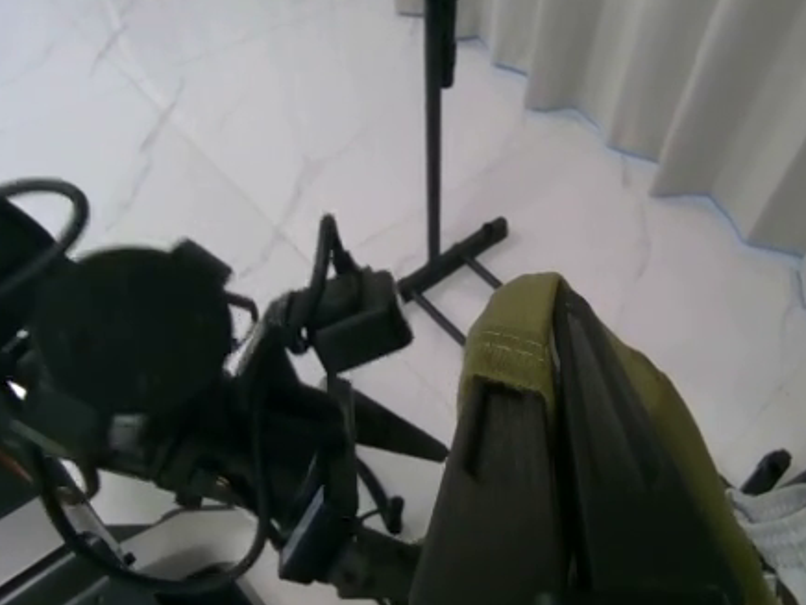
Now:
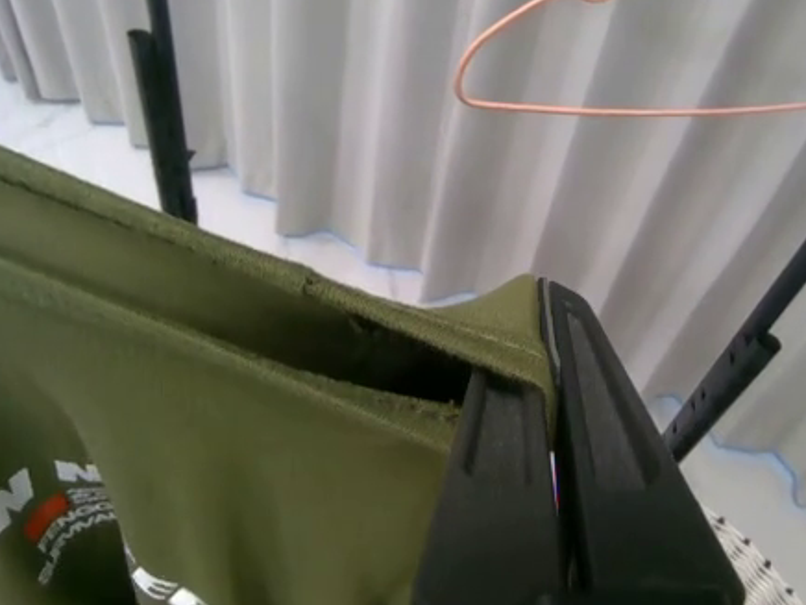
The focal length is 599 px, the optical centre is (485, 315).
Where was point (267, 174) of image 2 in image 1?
[520, 47]
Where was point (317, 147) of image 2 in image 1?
[573, 17]
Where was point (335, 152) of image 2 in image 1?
[591, 25]
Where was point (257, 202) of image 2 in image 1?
[506, 75]
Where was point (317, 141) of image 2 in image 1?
[574, 11]
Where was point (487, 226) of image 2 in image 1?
[747, 119]
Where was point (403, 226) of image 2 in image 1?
[650, 112]
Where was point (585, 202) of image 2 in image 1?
out of view
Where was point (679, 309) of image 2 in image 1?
out of view
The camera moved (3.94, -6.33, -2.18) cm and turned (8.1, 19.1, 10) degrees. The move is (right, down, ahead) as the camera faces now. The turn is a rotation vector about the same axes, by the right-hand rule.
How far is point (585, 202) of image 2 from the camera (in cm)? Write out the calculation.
Match in image 1: out of view, so can't triangulate
Estimated depth ≈ 122.7 cm
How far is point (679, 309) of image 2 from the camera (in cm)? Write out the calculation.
Match in image 1: out of view, so can't triangulate
Estimated depth ≈ 122.2 cm
